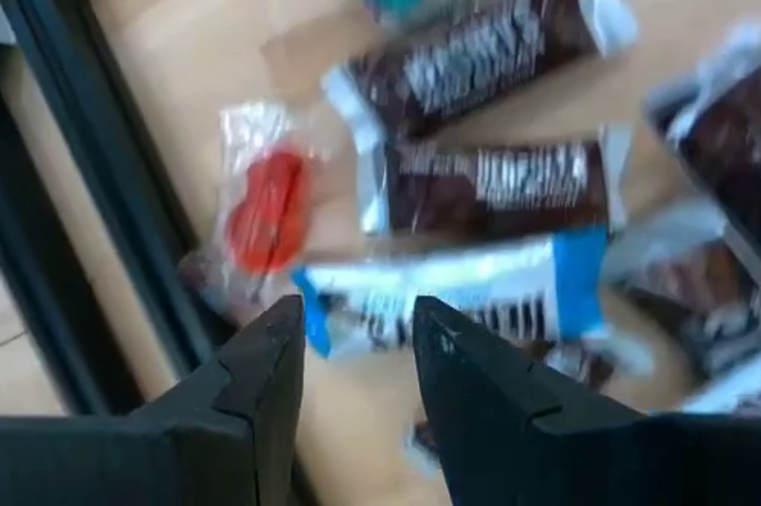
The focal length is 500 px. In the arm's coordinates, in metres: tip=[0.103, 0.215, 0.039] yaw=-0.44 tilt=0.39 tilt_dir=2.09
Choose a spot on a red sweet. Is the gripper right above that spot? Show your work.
Red sweet: pixel (263, 200)
Spot straight below the gripper: (398, 282)
Gap right in the image ≈ -0.046 m
Gap up in the image ≈ 0.025 m
Image right, in the arm's axes = (cos(yaw), sin(yaw)) = (cos(-0.44), sin(-0.44)) = (0.905, -0.426)
Image up, in the arm's axes = (-sin(yaw), cos(yaw)) = (0.426, 0.905)
Move = gap right × image right + gap up × image up = -0.046 × (0.905, -0.426) + 0.025 × (0.426, 0.905) = (-0.031, 0.042) m
Goal = tip + move = (0.103, 0.215) + (-0.031, 0.042) = (0.072, 0.257) m
Length of the move = √((-0.031)² + 0.042²) = 0.052 m
Lined up (within 0.02 m)? 0.052 ≥ 0.02, so no
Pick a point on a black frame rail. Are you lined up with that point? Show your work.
Black frame rail: pixel (105, 159)
Spot straight below the gripper: (398, 282)
Gap right in the image ≈ -0.100 m
Gap up in the image ≈ 0.038 m
Image right, in the arm's axes = (cos(yaw), sin(yaw)) = (cos(-0.44), sin(-0.44)) = (0.905, -0.426)
Image up, in the arm's axes = (-sin(yaw), cos(yaw)) = (0.426, 0.905)
Move = gap right × image right + gap up × image up = -0.100 × (0.905, -0.426) + 0.038 × (0.426, 0.905) = (-0.074, 0.077) m
Goal = tip + move = (0.103, 0.215) + (-0.074, 0.077) = (0.029, 0.292) m
Length of the move = √((-0.074)² + 0.077²) = 0.107 m
Lined up (within 0.02 m)? 0.107 ≥ 0.02, so no
